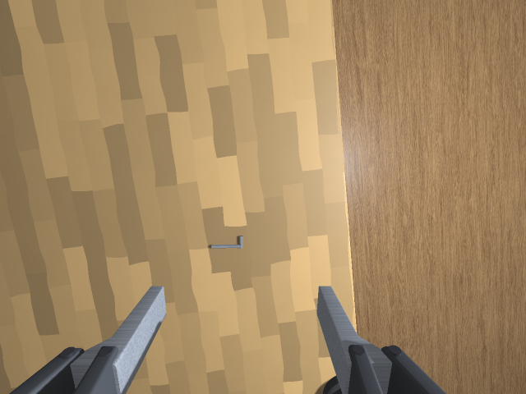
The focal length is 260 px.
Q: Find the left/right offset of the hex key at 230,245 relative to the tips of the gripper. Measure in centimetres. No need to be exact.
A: It comes to 4 centimetres to the left.
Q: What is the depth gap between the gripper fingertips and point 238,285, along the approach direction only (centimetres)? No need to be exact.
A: 27 centimetres or so.
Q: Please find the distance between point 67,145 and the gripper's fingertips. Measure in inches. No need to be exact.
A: Around 17 inches to point 67,145.
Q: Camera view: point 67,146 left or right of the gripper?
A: It's left for point 67,146.
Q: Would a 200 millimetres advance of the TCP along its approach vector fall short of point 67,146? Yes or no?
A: yes
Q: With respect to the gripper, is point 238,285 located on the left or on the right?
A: I'm going with left.
